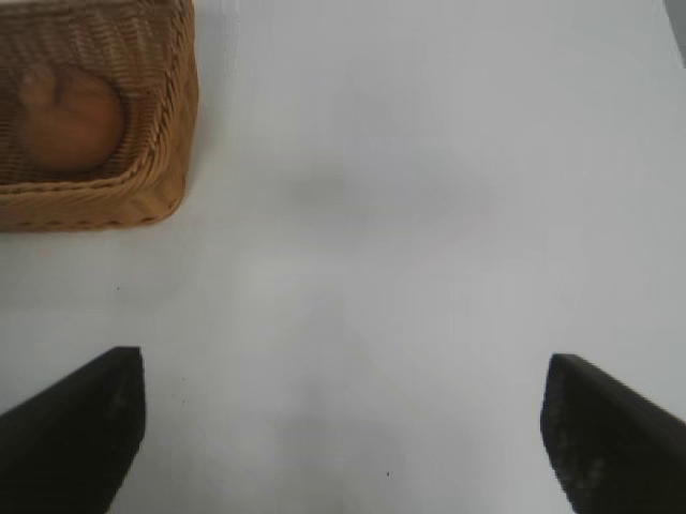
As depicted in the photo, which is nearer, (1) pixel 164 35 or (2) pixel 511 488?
(2) pixel 511 488

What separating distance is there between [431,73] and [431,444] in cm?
32.0

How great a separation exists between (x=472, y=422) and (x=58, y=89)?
0.372m

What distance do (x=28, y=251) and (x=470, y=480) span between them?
0.355m

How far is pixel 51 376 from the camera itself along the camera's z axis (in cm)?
37.2

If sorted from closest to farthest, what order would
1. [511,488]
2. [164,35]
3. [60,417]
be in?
[60,417] → [511,488] → [164,35]

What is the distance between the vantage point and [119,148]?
458 mm

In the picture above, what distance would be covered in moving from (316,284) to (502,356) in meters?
0.134

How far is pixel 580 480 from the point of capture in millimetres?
107

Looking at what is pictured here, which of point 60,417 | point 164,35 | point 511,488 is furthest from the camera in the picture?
point 164,35

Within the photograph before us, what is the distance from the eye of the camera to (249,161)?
45.3 cm

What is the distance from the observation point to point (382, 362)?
35.8cm

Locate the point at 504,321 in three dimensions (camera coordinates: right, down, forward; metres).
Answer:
(0.105, 0.051, 0.367)

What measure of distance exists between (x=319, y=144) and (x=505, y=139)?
0.151m

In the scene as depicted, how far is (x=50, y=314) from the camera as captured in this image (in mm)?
394

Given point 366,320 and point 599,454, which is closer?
point 599,454

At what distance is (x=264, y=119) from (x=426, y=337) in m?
0.238

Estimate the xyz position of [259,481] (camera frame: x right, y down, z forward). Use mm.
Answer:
(-51, 138, 323)

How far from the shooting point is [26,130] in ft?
1.326

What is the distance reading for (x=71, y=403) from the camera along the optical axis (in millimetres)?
92

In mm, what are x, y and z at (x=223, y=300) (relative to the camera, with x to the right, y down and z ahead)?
(-87, 39, 389)

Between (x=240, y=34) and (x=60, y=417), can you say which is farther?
(x=240, y=34)

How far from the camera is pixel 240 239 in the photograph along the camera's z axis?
41.4 centimetres
